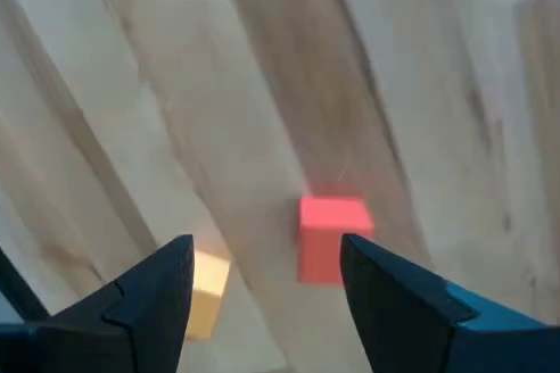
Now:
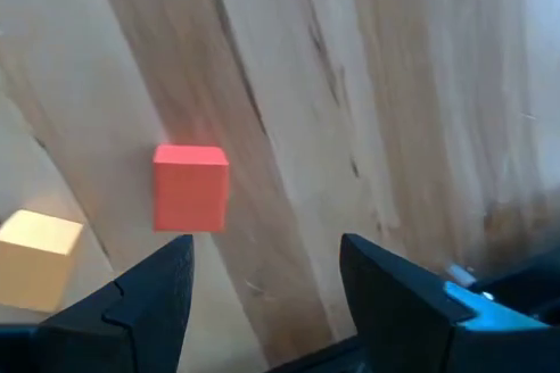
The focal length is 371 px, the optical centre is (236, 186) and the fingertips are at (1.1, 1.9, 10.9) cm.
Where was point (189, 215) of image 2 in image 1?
[330, 266]
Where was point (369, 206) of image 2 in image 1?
[523, 259]
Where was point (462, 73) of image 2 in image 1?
out of view
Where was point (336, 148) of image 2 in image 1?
[486, 199]
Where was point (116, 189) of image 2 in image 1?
[262, 237]
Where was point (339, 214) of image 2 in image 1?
[485, 267]
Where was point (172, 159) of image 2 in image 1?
[314, 212]
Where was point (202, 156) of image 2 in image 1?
[341, 208]
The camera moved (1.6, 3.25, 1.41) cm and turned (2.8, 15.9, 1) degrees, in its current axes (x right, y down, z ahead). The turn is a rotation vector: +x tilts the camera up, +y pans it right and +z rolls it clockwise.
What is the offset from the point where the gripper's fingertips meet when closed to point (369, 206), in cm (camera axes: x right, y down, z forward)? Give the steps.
Match in image 1: (523, 259)
Lens distortion: small
Corrected for the turn = (523, 259) rotated by (-2.8, -15.9, -1) degrees = (387, 262)
Parallax in y = 262 - 206 = 56 px
Pixels from centre = 262 - 186 = 76 px
Depth = (focal length × move down - pixels from centre × move ahead) / parallax = (371 × 3.25 - 76 × 1.41) / 56 = (1205.75 - 107.16) / 56 = 1098.59 / 56 = 19.6 cm
Right of the camera = (x - centre x) × depth / focal length = (369 - 236) × 19.6 / 371 = 7.0 cm
Down from the camera = (y - centre y) × depth / focal length = (206 - 186) × 19.6 / 371 = 1.1 cm
Offset = (right, down, depth) - fingertips = (7.0, 1.1, 19.6) - (1.1, 1.9, 10.9) = (5.9, -0.8, 8.7) cm
Is that point where the fingertips would close? no
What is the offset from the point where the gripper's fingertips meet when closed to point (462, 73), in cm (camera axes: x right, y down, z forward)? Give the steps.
Match in image 1: out of view, so can't triangulate
Depth by eye ≈ 17.5 cm
Right of the camera ≈ 10.8 cm
Down from the camera ≈ -5.4 cm
Offset = (right, down, depth) - fingertips = (10.8, -5.4, 17.5) - (1.1, 1.9, 10.9) = (9.7, -7.3, 6.6) cm
Is that point where the fingertips would close? no
